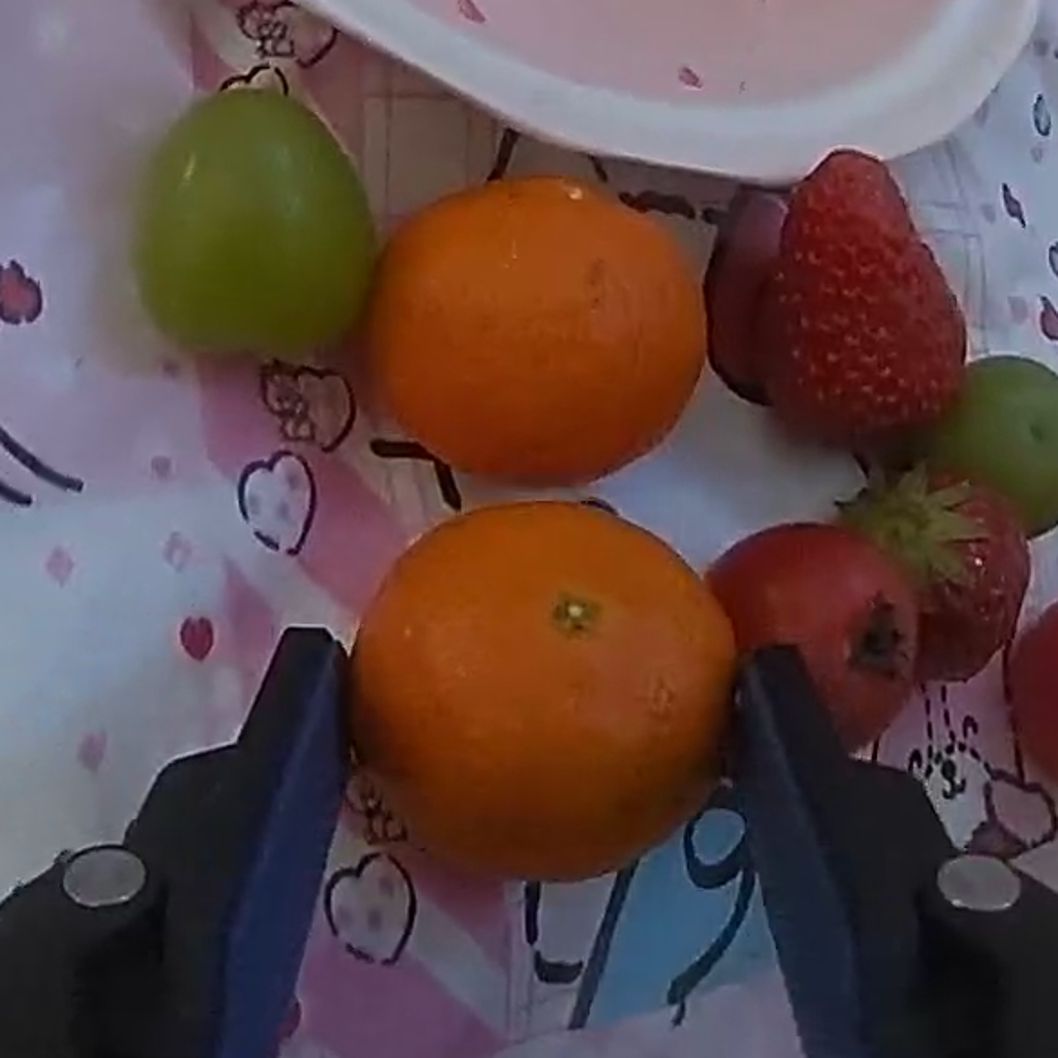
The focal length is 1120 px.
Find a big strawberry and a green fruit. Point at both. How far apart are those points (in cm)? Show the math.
Big strawberry: at (849, 306), depth ≈ 15.3 cm
Green fruit: at (255, 219), depth ≈ 12.7 cm
Offset across the image ≈ 7.7 cm
Depth offset = 15.3 - 12.7 = 2.6 cm
Straight-line distance = √(offset across the image² + depth offset²) = √(7.7² + 2.6²) = 8.1 cm
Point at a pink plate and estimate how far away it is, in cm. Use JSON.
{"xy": [1002, 26], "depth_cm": 19.1}
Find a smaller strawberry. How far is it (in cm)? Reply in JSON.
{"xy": [957, 559], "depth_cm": 14.6}
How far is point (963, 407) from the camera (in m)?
0.167
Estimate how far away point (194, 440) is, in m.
0.139
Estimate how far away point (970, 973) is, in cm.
6.6
